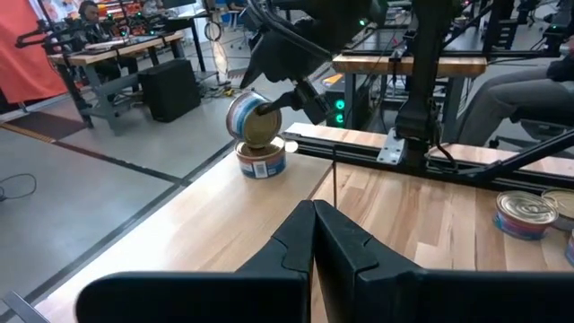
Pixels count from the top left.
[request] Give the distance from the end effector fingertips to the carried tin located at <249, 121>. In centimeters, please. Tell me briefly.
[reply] Something like 35.4 centimetres.
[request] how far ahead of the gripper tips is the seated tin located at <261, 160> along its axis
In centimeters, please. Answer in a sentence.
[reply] It's 34.2 centimetres.
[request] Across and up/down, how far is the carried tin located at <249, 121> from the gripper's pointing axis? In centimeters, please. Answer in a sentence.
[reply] It's 7.1 centimetres left and 3.6 centimetres down in the gripper's frame.
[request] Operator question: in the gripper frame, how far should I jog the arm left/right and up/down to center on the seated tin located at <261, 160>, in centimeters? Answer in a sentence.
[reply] In the gripper's frame, pointing the fingers straight at the seated tin located at <261, 160> calls for a shift of 5.5 centimetres left and 9.8 centimetres down.
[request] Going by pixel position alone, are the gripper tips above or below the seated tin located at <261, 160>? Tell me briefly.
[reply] The gripper tips appear below the seated tin located at <261, 160> in the photo.
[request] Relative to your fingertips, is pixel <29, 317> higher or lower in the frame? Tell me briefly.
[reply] In the frame, pixel <29, 317> appears lower than the fingertips.
